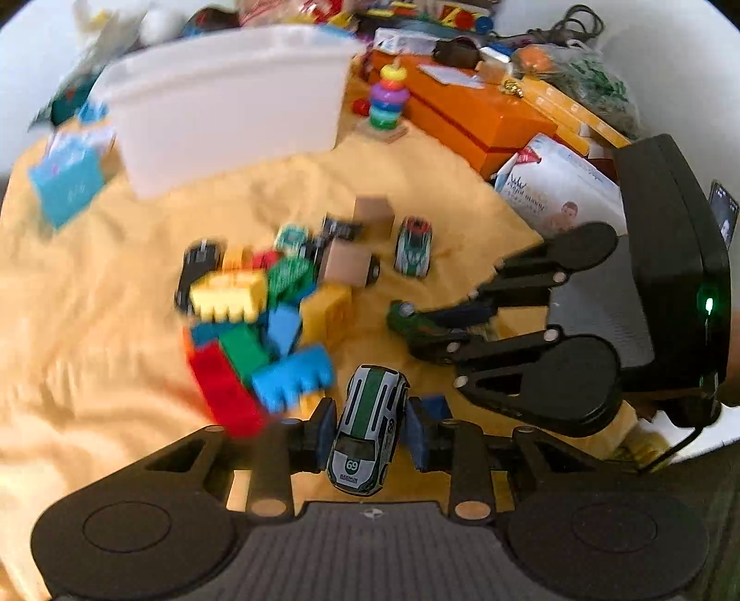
Estimate the camera's range to the surface at column 329, row 208. Answer: 29.5 cm
Who is nearer to the camera, the surface at column 413, row 119 or the surface at column 476, row 299? Answer: the surface at column 476, row 299
Where along the depth axis is the surface at column 632, row 293, counting from the camera? Answer: 11.1 cm
Figure out whether the surface at column 74, row 294 or the surface at column 637, row 309 is nearer the camera. Answer: the surface at column 637, row 309
What's the camera depth reading for the surface at column 216, row 140? Answer: 26.4 cm
Report the point-to-point distance between the surface at column 413, row 119 and the surface at column 216, row 140. Answer: 29.0 cm
Straight-line distance, the surface at column 329, row 208 to the surface at column 74, row 294? Answer: 23.6 cm
